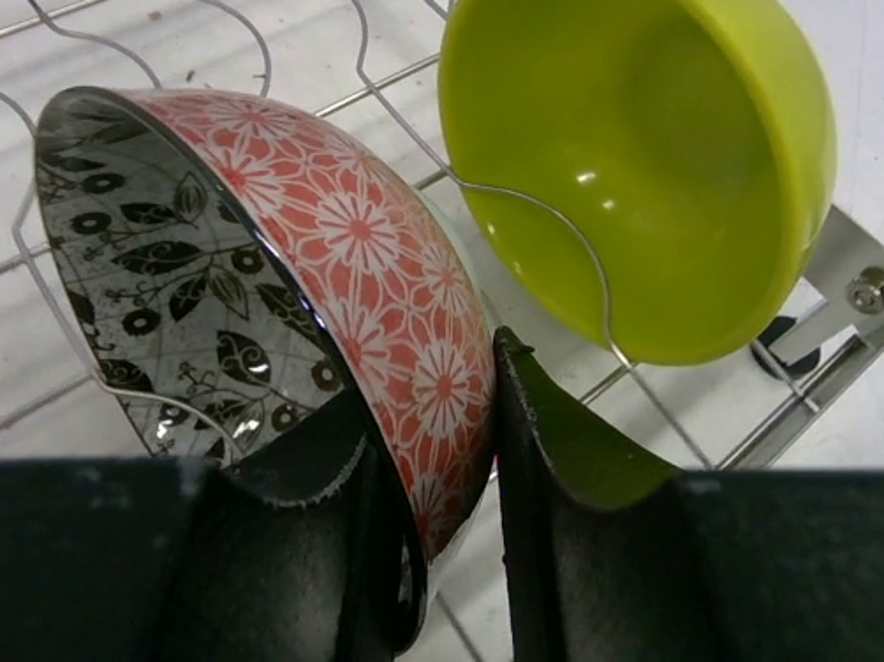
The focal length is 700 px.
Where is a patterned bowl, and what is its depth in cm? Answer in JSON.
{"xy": [191, 287], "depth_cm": 16.4}
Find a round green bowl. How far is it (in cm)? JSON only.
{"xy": [629, 81], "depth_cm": 18.7}
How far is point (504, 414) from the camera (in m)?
0.115
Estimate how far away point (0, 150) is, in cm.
24.7
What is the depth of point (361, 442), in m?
0.089
